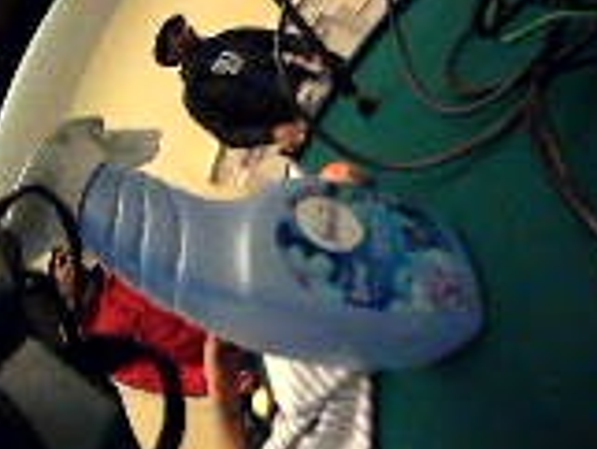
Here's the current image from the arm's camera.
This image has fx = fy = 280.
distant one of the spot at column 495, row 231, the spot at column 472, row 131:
spot at column 472, row 131
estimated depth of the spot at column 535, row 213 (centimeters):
10.7
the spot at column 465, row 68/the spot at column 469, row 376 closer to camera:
spot at column 469, row 376
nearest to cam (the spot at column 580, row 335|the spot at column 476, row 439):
spot at column 580, row 335
